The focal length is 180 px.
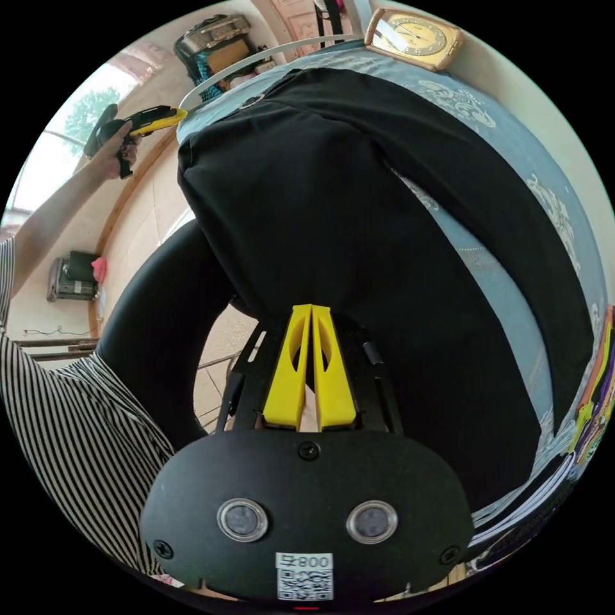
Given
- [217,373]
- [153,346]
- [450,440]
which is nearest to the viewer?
[450,440]

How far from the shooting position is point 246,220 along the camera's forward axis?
211 millimetres

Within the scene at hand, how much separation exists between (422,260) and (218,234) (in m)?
0.262

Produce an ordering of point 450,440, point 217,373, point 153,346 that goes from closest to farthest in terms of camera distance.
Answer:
point 450,440 → point 153,346 → point 217,373

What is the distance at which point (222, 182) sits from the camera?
0.219 m

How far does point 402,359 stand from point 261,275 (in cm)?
18.3

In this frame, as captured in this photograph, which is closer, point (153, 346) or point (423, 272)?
point (423, 272)

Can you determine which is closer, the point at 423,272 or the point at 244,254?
the point at 423,272

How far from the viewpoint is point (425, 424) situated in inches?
6.16

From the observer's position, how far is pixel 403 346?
165 mm

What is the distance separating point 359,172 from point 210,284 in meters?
0.257

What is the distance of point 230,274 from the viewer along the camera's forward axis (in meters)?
0.218

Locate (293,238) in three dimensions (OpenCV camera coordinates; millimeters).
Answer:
(-19, -85, 194)

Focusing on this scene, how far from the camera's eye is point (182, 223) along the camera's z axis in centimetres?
98.6

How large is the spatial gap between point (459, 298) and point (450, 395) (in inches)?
4.22

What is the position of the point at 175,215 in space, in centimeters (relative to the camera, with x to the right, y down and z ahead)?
(-101.9, -73.8, 101.3)

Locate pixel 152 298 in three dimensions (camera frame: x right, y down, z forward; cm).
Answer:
(-22.5, -2.1, 19.7)

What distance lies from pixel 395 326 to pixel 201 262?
0.272 meters

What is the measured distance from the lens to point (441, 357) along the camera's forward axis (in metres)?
0.156

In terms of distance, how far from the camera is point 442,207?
0.163 m

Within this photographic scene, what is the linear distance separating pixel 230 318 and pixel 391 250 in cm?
79.3

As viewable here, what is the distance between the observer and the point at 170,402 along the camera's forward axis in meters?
0.210
